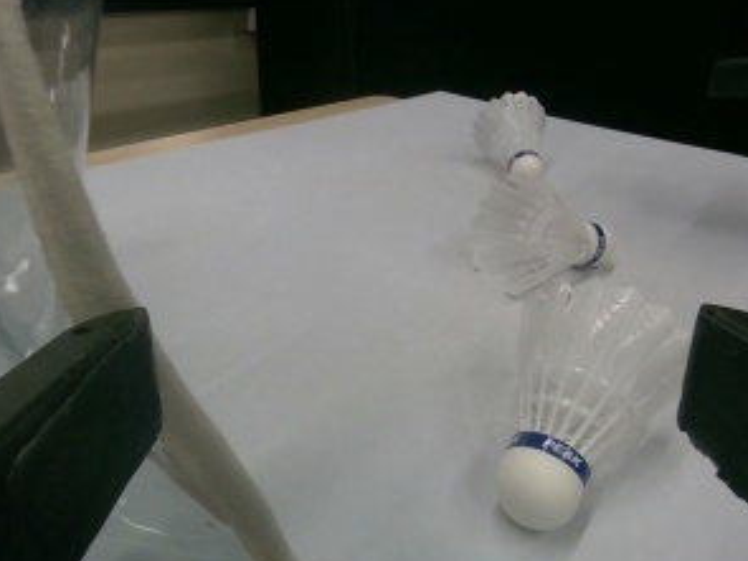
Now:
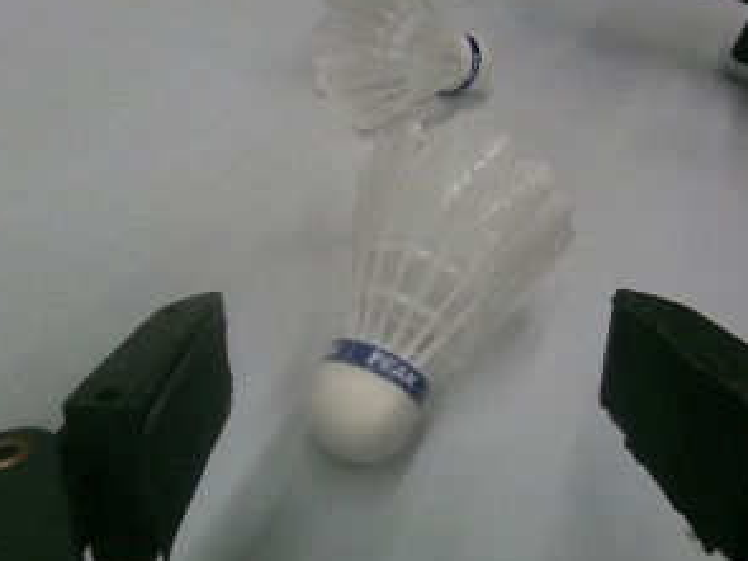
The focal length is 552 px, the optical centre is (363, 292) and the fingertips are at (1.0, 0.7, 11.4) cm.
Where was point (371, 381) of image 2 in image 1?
[546, 459]
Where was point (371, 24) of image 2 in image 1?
[515, 218]
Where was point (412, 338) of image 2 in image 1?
[575, 431]
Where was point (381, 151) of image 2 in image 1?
[536, 305]
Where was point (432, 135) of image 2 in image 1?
[578, 289]
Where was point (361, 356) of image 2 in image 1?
[537, 442]
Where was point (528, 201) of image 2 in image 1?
[656, 333]
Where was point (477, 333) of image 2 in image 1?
[626, 438]
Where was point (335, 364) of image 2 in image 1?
[517, 448]
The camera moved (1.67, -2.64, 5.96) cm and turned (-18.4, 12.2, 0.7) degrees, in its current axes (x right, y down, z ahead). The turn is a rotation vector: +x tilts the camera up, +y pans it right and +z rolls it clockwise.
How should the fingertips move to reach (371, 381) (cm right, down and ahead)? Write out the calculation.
In image 1: (546, 459)
Lens distortion: small
With the camera's turn undone = (546, 459) rotated by (18.4, -12.2, -0.7) degrees = (418, 272)
Parallax in y = 272 - 381 = -109 px
Pixels from centre = 272 - 292 = -20 px
Depth = (focal length * move down - pixels from centre * move ahead) / parallax = (552 * (-2.64) - (-20) * 5.96) / (-109) = (-1457.28 - (-119.2)) / (-109) = -1338.08 / (-109) = 12.3 cm
Right of the camera = (x - centre x) * depth / focal length = (371 - 363) * 12.3 / 552 = 0.2 cm
Down from the camera = (y - centre y) * depth / focal length = (381 - 292) * 12.3 / 552 = 2.0 cm
From the fingertips = (right, down, depth) - fingertips = (0.2, 2.0, 12.3) - (1.0, 0.7, 11.4) = (-0.8, 1.3, 0.9) cm
Would closing now pinch that exact spot? maybe
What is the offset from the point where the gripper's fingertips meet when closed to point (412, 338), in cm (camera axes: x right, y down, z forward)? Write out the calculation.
In image 1: (575, 431)
Lens distortion: small
With the camera's turn undone = (575, 431) rotated by (18.4, -12.2, -0.7) degrees = (445, 246)
Parallax in y = 246 - 338 = -92 px
Pixels from centre = 246 - 292 = -46 px
Depth = (focal length * move down - pixels from centre * move ahead) / parallax = (552 * (-2.64) - (-46) * 5.96) / (-92) = (-1457.28 - (-274.16)) / (-92) = -1183.12 / (-92) = 12.9 cm
Right of the camera = (x - centre x) * depth / focal length = (412 - 363) * 12.9 / 552 = 1.1 cm
Down from the camera = (y - centre y) * depth / focal length = (338 - 292) * 12.9 / 552 = 1.1 cm
From the fingertips = (right, down, depth) - fingertips = (1.1, 1.1, 12.9) - (1.0, 0.7, 11.4) = (0.1, 0.4, 1.5) cm
Would closing now pinch that exact spot? maybe
